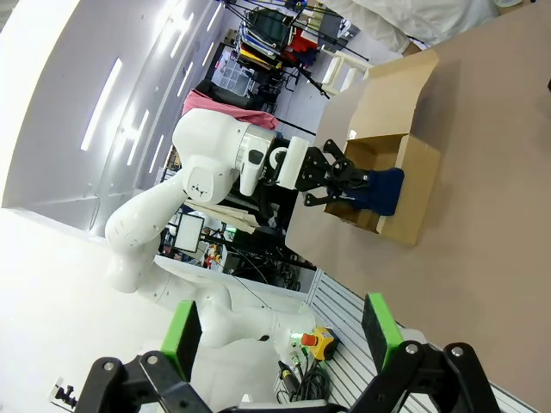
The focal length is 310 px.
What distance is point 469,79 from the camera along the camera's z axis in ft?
1.521

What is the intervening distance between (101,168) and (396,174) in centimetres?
405.9

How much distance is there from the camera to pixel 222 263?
303.0 centimetres

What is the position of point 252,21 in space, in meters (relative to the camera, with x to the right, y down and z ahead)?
(-0.236, -1.964, 2.786)

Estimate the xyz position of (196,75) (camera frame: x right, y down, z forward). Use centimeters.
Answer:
(-163.9, -287.1, 592.3)

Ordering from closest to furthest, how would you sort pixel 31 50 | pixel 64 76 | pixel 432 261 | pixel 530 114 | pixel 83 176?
pixel 530 114 → pixel 432 261 → pixel 31 50 → pixel 64 76 → pixel 83 176

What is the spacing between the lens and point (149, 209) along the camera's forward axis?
2.139ft

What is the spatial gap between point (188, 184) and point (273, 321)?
0.600m

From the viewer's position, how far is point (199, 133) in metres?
0.518

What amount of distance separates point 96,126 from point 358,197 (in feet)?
11.451

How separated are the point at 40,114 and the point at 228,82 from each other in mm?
4284

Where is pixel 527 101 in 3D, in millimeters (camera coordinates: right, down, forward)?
(374, -167, 334)

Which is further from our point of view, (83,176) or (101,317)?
(83,176)

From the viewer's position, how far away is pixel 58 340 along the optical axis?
4.721ft

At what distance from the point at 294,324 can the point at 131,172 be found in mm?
5109

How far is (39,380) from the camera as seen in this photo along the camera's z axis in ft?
4.269

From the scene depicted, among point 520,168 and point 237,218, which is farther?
point 237,218

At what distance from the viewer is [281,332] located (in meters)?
0.977

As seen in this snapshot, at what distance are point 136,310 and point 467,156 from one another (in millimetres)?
1836

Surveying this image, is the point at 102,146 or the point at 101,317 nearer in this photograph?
the point at 101,317

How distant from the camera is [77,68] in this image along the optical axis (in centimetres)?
210.8

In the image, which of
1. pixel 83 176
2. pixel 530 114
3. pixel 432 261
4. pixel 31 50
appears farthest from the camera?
pixel 83 176

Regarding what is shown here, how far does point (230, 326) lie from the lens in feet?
3.025
